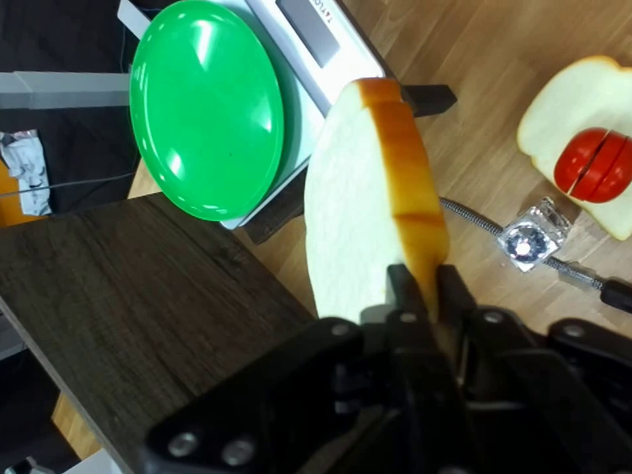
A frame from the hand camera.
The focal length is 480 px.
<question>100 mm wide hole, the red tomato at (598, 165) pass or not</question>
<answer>Yes</answer>
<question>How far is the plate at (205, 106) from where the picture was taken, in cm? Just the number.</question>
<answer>39.7</answer>
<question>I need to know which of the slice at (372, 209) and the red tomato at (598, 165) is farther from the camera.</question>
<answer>red tomato</answer>
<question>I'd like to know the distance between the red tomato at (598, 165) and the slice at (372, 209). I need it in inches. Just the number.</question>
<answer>10.0</answer>
